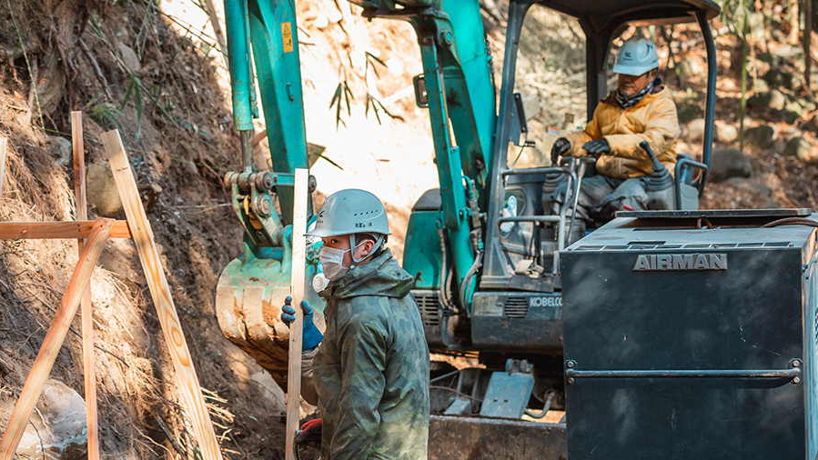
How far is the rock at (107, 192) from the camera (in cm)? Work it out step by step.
Endpoints: (93, 162), (110, 217)
Real span: about 40.2 cm
Apparent span = sqrt((110 - 93)^2 + (217 - 162)^2) = 58 px
Focal length: about 910 px
Distance from the camera = focal length * real span / apparent span = 910 * 40.2 / 58 = 630.7 cm
